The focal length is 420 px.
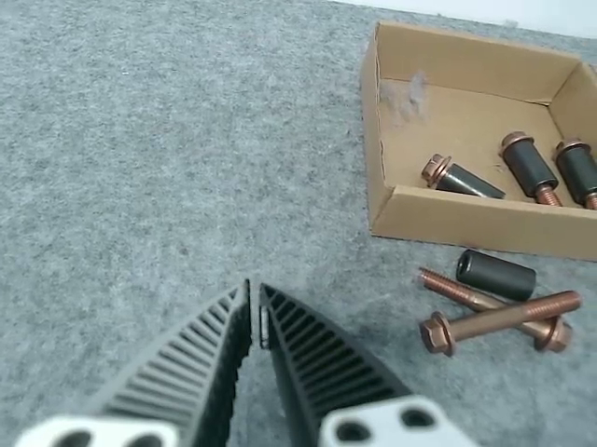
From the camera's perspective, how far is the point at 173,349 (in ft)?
0.314

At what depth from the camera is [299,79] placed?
274 mm

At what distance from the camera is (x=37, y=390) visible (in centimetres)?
15.9

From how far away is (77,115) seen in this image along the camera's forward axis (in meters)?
0.240

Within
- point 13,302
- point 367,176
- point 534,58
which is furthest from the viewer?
point 534,58

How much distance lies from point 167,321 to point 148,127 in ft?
0.388

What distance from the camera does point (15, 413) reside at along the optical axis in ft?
0.505

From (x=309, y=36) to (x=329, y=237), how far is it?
17.0 cm

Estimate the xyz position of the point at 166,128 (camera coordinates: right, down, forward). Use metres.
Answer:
(-0.074, -0.057, 0.240)

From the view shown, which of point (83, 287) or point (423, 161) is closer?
point (83, 287)

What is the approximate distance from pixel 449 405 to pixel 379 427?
121 mm

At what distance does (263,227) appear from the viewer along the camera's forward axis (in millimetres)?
209

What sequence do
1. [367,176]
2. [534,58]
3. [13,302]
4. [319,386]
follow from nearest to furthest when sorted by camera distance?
1. [319,386]
2. [13,302]
3. [367,176]
4. [534,58]

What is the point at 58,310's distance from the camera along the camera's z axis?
0.581 ft

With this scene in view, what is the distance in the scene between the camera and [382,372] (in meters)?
0.088

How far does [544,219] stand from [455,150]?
0.093 meters

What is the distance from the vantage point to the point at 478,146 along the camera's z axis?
286 millimetres

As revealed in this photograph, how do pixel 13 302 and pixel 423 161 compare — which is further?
pixel 423 161

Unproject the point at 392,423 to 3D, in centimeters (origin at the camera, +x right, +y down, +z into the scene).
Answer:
(1.6, 3.3, 7.2)

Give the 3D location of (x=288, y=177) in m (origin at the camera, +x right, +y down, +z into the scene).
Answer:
(-0.005, -0.029, 0.227)

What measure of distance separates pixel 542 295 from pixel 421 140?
0.403 ft

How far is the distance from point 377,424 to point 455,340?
125 mm

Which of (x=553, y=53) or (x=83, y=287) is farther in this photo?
(x=553, y=53)
